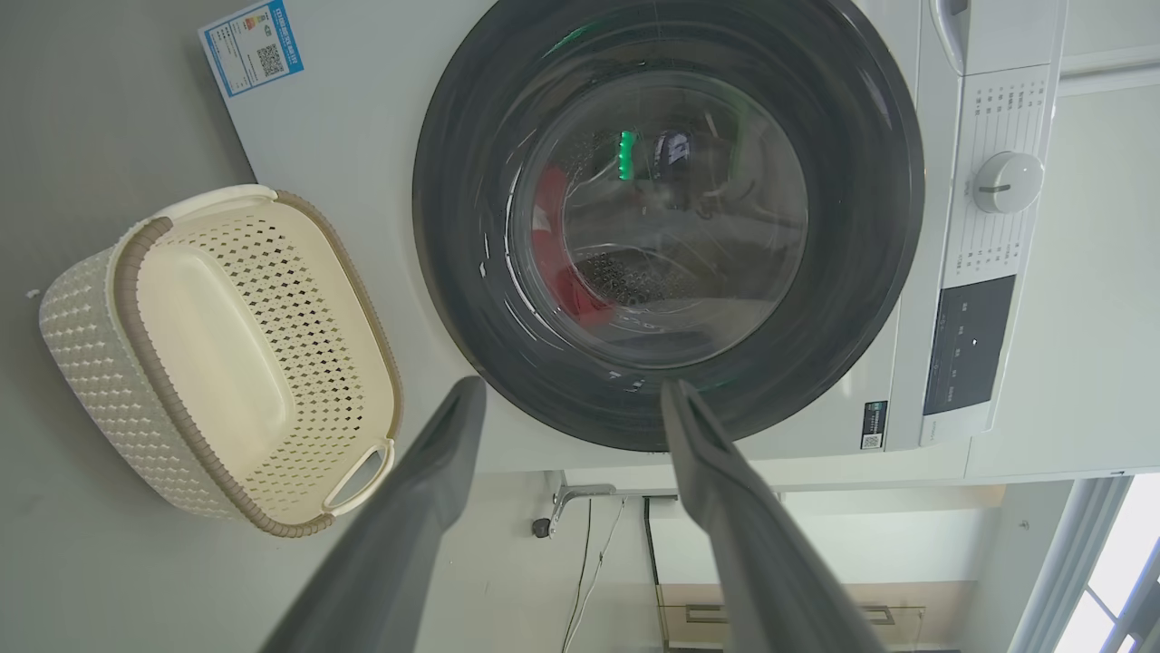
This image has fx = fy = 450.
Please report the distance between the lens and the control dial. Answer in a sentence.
Along the camera's viewing axis, the control dial is 13.3 inches out.
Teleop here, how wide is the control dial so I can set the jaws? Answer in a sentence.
The control dial measures 2.0 inches across.
